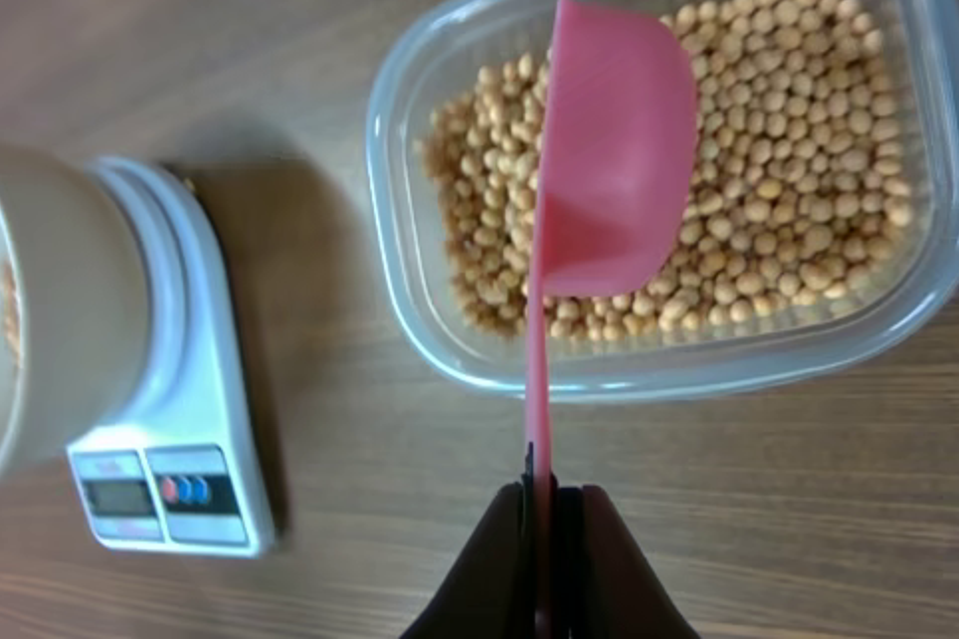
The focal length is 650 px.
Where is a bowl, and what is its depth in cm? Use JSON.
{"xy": [36, 293], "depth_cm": 24.9}
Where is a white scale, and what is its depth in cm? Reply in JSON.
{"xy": [166, 468], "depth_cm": 34.5}
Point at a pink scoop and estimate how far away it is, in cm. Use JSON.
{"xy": [621, 120], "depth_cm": 12.8}
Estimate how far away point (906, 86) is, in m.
0.161
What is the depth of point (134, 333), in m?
0.295
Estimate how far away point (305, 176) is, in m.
0.313
